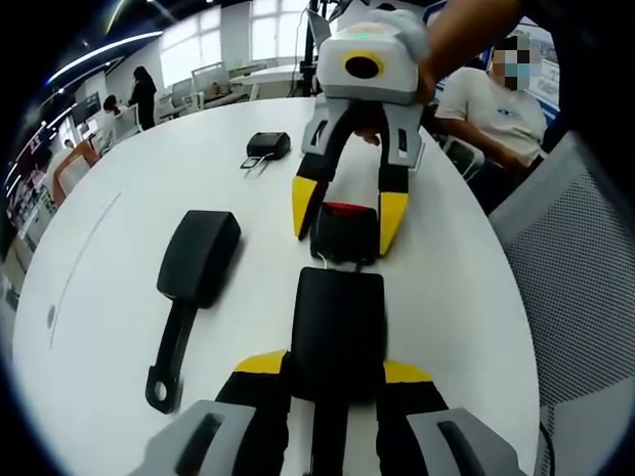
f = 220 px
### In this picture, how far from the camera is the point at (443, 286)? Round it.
15 cm

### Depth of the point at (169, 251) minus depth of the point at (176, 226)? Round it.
-6 cm

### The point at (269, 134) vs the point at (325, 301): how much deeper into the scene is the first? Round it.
16 cm

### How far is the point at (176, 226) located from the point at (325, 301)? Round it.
18 cm

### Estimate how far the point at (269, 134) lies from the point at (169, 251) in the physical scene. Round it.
20 cm

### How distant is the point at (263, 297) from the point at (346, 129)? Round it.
16 cm

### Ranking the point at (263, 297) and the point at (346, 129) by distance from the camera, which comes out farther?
the point at (346, 129)

